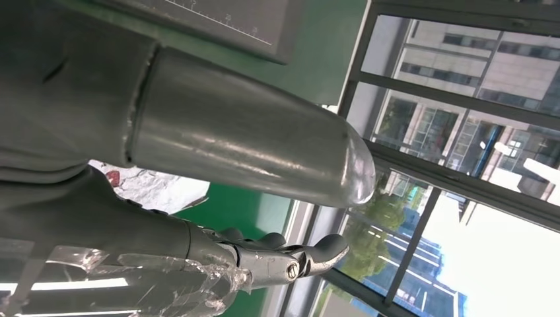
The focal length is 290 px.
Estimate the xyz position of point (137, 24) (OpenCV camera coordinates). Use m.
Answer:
(-0.137, -0.131, 0.271)

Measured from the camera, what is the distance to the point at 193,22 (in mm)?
288

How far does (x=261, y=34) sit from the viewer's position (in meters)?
0.371

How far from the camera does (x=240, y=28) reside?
1.109 ft

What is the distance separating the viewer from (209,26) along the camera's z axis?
305 mm

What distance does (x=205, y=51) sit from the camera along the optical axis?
339mm

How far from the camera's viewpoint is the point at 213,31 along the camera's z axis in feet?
1.023

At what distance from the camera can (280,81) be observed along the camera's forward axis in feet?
1.594

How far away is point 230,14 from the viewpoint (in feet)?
1.045

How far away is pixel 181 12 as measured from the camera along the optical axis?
0.273m
